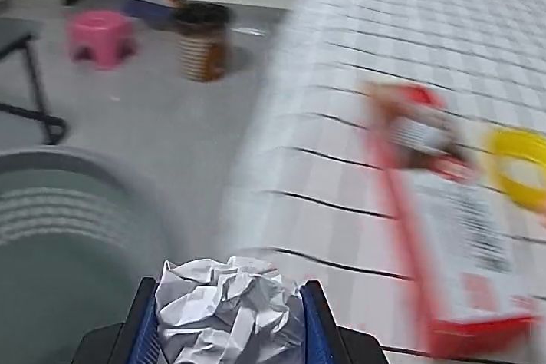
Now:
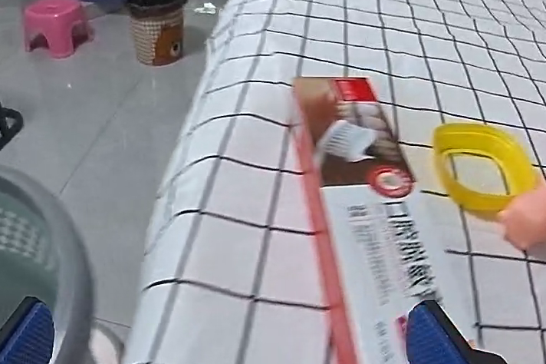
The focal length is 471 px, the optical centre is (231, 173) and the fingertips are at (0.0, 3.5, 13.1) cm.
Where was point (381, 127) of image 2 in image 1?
[445, 128]
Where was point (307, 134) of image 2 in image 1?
[379, 134]
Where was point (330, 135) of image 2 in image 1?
[403, 133]
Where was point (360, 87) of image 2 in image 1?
[422, 96]
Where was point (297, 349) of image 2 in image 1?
[383, 309]
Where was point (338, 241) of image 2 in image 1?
[418, 216]
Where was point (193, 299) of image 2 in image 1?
[289, 265]
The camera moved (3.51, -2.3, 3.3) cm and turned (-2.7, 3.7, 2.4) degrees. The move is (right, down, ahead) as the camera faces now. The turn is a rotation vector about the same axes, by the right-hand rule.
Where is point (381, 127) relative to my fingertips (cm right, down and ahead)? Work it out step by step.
Same point in image 1: (445, 128)
Lens distortion: too large to triangulate
Depth by eye ≈ 26.5 cm
Right of the camera ≈ 8.8 cm
Down from the camera ≈ -2.7 cm
From the fingertips = (right, down, depth) - fingertips = (8.8, -2.7, 26.5) - (0.0, 3.5, 13.1) = (8.8, -6.2, 13.4) cm
Would closing now pinch that exact spot? no
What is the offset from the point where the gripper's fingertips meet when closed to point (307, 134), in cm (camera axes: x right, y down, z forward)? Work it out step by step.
Same point in image 1: (379, 134)
Lens distortion: too large to triangulate
Depth by eye ≈ 26.1 cm
Right of the camera = (x - centre x) × depth / focal length = (307 - 231) × 26.1 / 471 = 4.2 cm
Down from the camera = (y - centre y) × depth / focal length = (134 - 173) × 26.1 / 471 = -2.2 cm
From the fingertips = (right, down, depth) - fingertips = (4.2, -2.2, 26.1) - (0.0, 3.5, 13.1) = (4.2, -5.7, 13.0) cm
Would closing now pinch that exact spot? no
